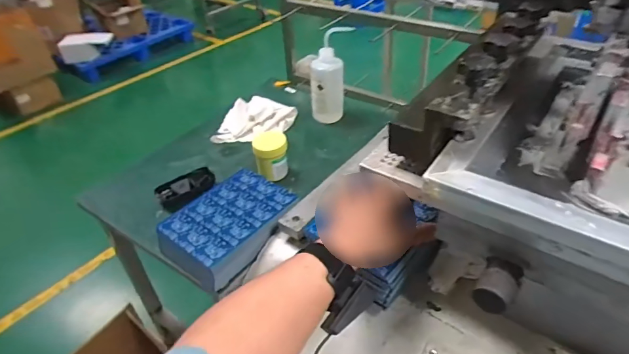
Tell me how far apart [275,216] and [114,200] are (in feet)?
1.071

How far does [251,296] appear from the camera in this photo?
15.01 inches

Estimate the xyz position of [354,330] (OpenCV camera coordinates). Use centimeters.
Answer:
(5.7, 21.8, 59.1)

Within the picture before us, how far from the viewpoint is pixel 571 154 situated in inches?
17.25

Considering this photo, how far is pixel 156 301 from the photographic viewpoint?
102.6cm

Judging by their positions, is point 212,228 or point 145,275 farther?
point 145,275

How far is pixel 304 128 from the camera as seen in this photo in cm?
98.0

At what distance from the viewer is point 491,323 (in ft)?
1.692

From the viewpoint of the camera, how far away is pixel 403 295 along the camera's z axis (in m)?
0.567

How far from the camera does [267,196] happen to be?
69.7 cm

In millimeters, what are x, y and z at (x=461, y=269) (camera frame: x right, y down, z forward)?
(203, 128, 571)

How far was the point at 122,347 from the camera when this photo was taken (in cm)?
111.4

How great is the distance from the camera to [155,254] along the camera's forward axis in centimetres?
68.6

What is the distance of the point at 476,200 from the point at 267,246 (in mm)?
379

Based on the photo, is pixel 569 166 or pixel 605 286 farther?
pixel 569 166

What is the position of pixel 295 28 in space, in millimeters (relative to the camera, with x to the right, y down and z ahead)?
(-75, -593, 1655)

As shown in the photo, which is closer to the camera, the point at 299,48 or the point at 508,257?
the point at 508,257

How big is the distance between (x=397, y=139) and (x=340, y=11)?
3.720ft

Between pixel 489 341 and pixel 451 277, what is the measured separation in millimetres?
92

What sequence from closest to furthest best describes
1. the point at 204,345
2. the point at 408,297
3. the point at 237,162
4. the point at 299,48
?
the point at 204,345 < the point at 408,297 < the point at 237,162 < the point at 299,48

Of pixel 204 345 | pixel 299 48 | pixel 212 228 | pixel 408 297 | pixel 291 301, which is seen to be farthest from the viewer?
pixel 299 48

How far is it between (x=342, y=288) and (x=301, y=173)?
39.7cm

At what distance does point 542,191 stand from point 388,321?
268 millimetres
